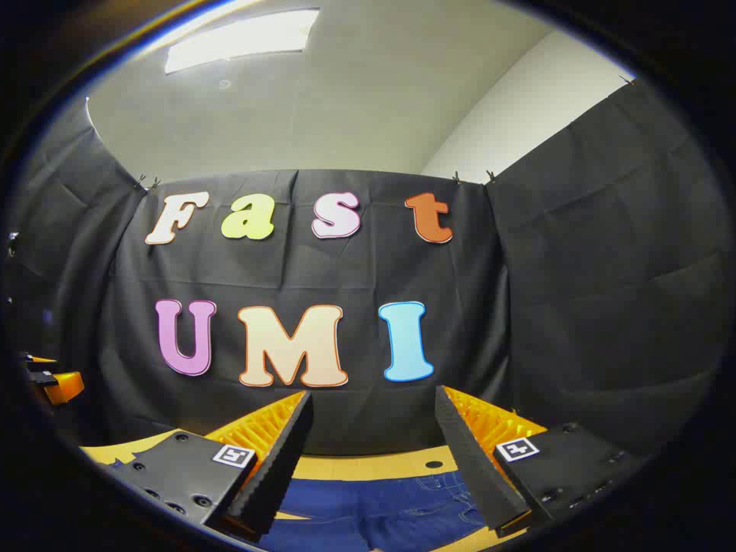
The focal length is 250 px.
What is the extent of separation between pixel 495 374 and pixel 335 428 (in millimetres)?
651

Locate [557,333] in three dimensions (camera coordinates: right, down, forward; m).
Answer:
(0.689, 0.234, 0.672)

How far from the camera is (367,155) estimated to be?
2611 millimetres

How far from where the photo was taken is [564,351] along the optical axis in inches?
24.58

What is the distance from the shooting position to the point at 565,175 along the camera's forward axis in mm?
673

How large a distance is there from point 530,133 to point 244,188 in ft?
5.628

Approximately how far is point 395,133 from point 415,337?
2.541 meters

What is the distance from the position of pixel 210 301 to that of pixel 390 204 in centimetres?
85.9

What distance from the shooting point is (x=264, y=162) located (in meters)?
2.462

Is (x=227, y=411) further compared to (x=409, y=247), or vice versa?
(x=409, y=247)

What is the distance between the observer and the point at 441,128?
7.272ft

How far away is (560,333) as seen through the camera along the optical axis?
0.660 meters

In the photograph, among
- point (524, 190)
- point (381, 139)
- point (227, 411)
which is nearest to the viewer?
point (227, 411)

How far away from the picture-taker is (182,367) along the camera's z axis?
2.099ft

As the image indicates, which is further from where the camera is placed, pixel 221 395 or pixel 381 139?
pixel 381 139

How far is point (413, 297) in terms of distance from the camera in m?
0.856

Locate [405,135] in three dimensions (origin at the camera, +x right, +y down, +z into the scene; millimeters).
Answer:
(416, -1814, 2334)

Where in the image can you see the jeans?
[380,506]
